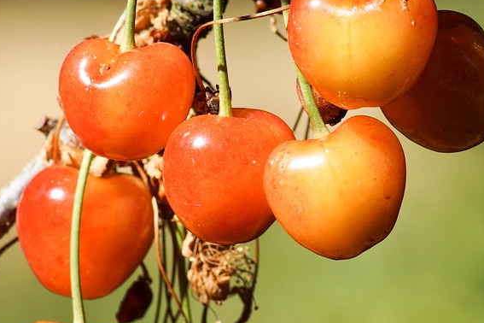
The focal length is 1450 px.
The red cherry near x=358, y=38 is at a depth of 18.4 centimeters.
